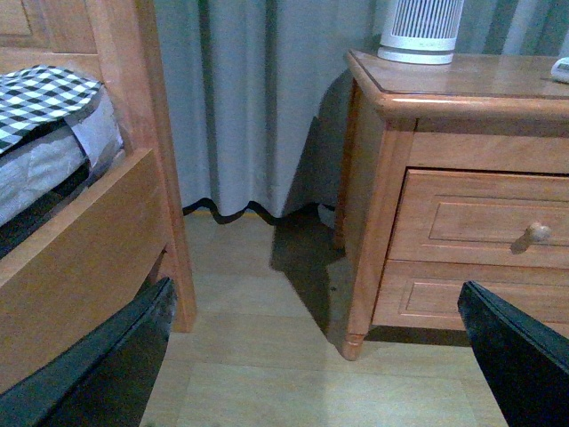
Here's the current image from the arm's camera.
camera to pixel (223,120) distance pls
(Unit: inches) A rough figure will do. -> approximately 35 inches
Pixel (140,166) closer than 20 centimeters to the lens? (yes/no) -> no
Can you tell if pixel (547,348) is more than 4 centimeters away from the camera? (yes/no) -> yes
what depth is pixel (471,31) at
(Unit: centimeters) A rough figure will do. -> approximately 75 centimeters
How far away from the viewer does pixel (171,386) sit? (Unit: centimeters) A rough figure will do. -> approximately 60 centimeters
